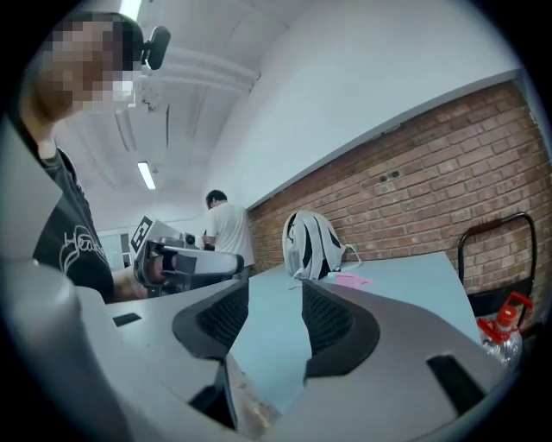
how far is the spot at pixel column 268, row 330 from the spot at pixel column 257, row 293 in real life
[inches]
About 13.5 inches.
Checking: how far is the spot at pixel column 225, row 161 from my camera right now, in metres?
The camera is 1.949 metres from the spot at pixel column 225, row 161.
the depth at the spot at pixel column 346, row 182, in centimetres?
About 75.7 centimetres.
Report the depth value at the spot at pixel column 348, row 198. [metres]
0.758 metres.
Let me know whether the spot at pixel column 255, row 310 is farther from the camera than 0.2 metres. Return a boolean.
True
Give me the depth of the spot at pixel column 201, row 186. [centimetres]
About 382.0 centimetres from the camera.
